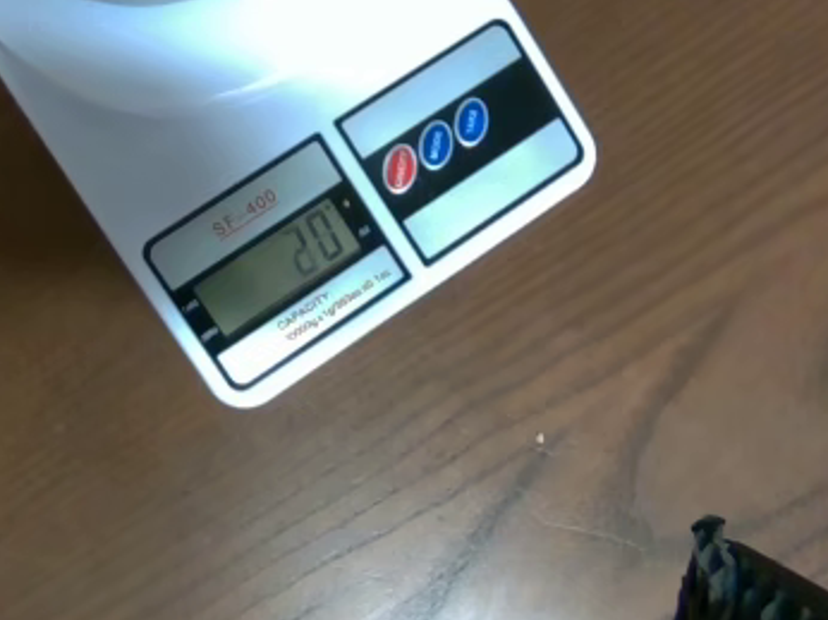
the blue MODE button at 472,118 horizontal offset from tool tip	0.049 m right
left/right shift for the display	0.003 m left
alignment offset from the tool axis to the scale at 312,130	0.003 m left and 0.014 m up
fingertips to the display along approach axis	0.161 m
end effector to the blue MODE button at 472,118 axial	0.186 m
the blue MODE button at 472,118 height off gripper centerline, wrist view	0.016 m up
